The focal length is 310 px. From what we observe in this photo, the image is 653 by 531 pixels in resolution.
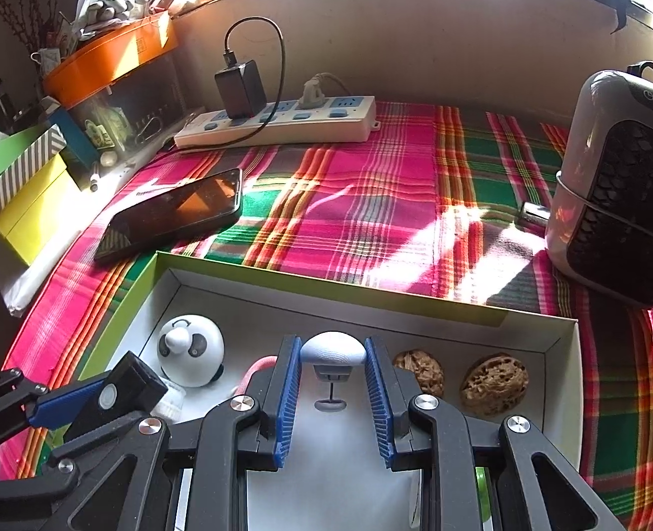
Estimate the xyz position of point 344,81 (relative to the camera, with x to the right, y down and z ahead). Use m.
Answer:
(0.025, -0.267, 0.391)

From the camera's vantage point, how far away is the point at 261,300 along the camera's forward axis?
176 mm

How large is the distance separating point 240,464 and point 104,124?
538 mm

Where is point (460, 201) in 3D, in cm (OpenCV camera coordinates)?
(10.3, -4.9, 21.8)

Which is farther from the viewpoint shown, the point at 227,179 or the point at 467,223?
the point at 227,179

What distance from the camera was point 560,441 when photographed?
8.5cm

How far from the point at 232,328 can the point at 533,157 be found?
0.310m

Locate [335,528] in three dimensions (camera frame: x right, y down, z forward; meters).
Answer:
(0.004, 0.115, 0.098)

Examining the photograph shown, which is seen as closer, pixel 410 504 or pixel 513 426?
pixel 513 426

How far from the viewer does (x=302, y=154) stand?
0.291 meters

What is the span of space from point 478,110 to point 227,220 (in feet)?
1.082

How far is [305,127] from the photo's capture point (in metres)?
0.295

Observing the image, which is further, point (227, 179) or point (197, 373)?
point (227, 179)

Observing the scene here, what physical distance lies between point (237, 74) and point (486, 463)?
37.3cm

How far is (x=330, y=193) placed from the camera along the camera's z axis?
0.798ft

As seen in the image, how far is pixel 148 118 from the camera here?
42.2 centimetres

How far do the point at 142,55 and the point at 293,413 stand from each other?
1.687 ft

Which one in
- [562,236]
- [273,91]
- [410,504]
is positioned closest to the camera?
[410,504]

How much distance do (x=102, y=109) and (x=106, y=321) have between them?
0.375 m

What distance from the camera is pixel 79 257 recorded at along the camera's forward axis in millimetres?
261

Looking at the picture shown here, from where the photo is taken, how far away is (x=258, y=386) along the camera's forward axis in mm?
89

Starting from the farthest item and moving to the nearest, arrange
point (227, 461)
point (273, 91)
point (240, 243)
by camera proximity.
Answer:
point (273, 91), point (240, 243), point (227, 461)

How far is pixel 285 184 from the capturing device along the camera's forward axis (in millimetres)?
260
